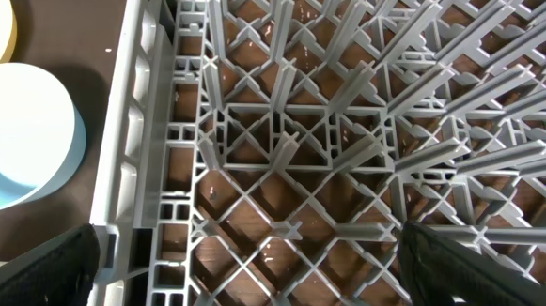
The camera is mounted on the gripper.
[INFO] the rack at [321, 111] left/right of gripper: right
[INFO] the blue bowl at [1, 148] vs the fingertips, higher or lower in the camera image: higher
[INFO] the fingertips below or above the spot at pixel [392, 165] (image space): below
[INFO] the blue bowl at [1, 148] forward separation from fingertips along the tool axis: 6.7 inches
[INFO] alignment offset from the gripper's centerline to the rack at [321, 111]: right by 2.7 inches and down by 0.8 inches
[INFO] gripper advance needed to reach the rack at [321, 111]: 7.4 inches
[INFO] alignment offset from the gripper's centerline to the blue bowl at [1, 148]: left by 8.6 inches and down by 2.0 inches
